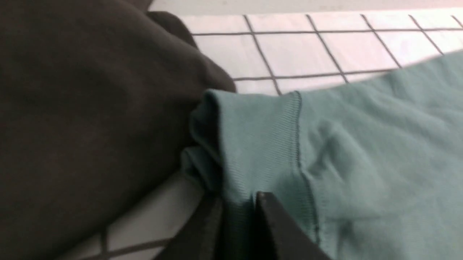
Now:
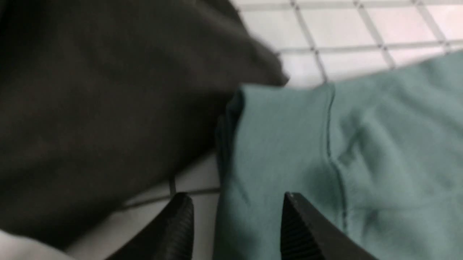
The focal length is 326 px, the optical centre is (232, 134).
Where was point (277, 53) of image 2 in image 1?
[234, 79]
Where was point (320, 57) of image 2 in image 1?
[278, 85]
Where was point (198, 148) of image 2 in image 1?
[140, 188]
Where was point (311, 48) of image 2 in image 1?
[270, 77]
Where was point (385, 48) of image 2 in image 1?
[344, 74]
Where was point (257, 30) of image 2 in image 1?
[212, 57]
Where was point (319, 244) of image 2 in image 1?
on the gripper
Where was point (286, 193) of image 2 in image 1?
on the gripper
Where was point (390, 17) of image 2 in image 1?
[347, 44]
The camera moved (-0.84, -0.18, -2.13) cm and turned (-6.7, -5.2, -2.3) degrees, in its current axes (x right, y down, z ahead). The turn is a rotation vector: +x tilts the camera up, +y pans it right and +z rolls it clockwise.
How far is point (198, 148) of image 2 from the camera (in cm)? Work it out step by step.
Match in image 1: (140, 188)
Lens distortion: small
Corrected for the turn = (140, 188) rotated by (6.7, 5.2, 2.3) degrees = (171, 146)
Disparity in x = 171 − 198 = -27 px
Pixels from centre = 171 − 232 = -61 px
Depth = (focal length × move right − pixels from centre × move ahead) / disparity = (326 × (-0.84) − (-61) × (-2.13)) / (-27) = (-273.84 − 129.93) / (-27) = -403.77 / (-27) = 15.0 cm
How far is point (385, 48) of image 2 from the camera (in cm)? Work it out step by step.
Match in image 1: (344, 74)
Lens distortion: small
Corrected for the turn = (344, 74) rotated by (6.7, 5.2, 2.3) degrees = (385, 36)
Disparity in y = 36 − 48 = -12 px
Pixels from centre = 36 − 134 = -98 px
Depth = (focal length × move down − pixels from centre × move ahead) / disparity = (326 × (-0.18) − (-98) × (-2.13)) / (-12) = (-58.68 − 208.74) / (-12) = -267.42 / (-12) = 22.3 cm
